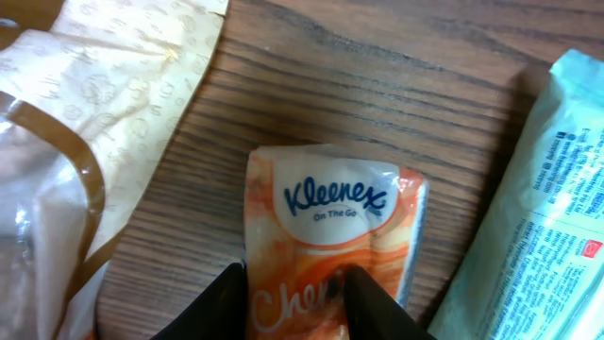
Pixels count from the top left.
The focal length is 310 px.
What is the beige snack bag near (101, 76)'s position relative to the fingertips, in the tool frame?
Answer:
left by 55mm; up by 59mm; forward by 15mm
